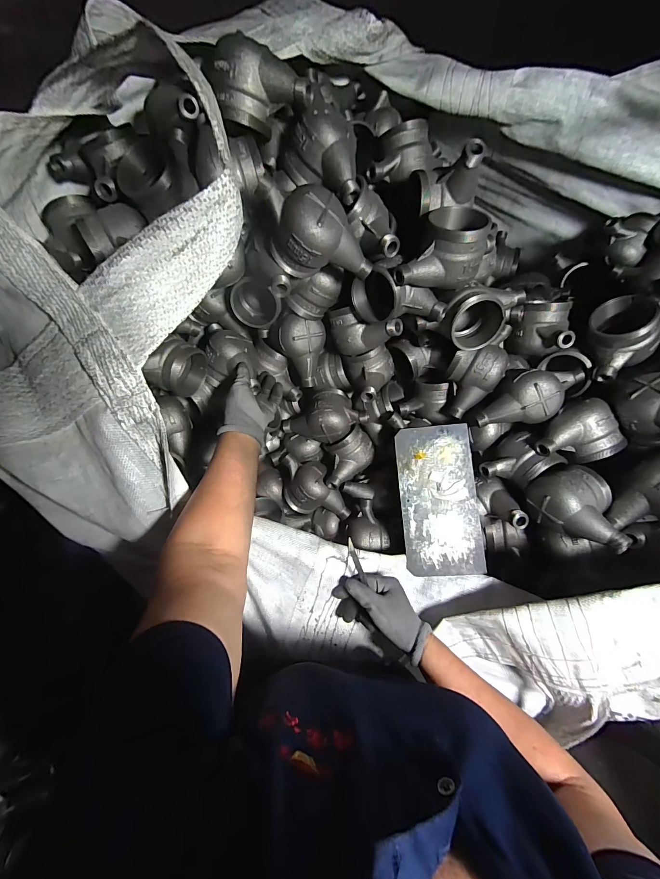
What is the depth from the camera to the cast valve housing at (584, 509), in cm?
48.7
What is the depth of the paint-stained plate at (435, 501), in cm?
56.5
